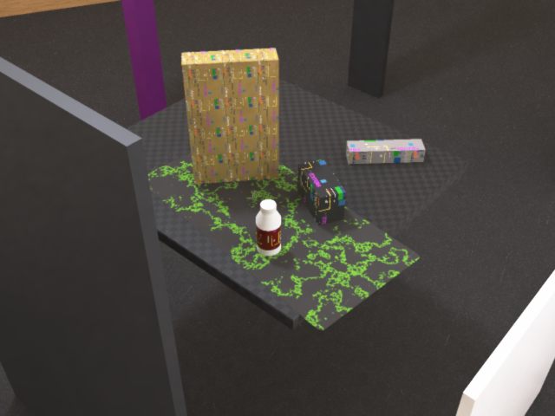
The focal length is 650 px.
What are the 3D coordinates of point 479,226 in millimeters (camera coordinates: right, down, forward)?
(732, 67, 2323)

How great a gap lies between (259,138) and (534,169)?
1.58 m

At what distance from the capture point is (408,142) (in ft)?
5.09

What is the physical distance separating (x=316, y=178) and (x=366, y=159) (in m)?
0.21

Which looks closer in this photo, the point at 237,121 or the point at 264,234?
the point at 264,234

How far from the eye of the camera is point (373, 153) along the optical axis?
1.53m

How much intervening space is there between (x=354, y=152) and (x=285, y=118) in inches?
10.24

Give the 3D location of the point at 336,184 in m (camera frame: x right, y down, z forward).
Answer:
(0.125, -0.050, 1.361)

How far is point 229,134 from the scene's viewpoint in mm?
1409

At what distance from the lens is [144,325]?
2.886 ft

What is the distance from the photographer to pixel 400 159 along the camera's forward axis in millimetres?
1543

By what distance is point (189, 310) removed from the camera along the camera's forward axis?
202.5cm

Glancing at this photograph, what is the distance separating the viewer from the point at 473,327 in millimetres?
1970

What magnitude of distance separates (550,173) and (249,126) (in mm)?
1638

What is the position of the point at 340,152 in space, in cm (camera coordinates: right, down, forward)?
(15.4, -13.5, 158.1)

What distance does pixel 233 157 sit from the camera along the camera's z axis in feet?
4.75

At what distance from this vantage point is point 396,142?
5.088 ft

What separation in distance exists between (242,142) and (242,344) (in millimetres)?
741

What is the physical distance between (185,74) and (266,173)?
0.31m

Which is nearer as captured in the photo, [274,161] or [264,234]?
[264,234]
